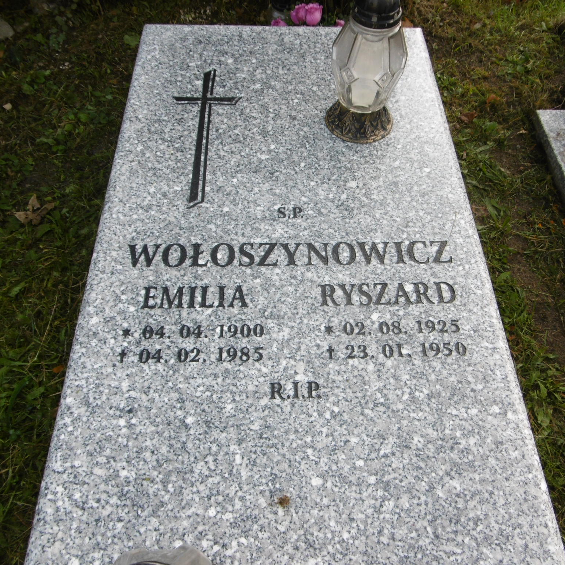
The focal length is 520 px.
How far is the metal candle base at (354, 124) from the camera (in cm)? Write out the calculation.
Opposite edges: (325, 119), (392, 127)
Real size ≈ 16.2 cm
Size in pixels = sqrt((392 - 325)^2 + (127 - 119)^2) = 67 px
Depth = focal length * real size / size in pixels = 520 * 16.2 / 67 = 125.7 cm
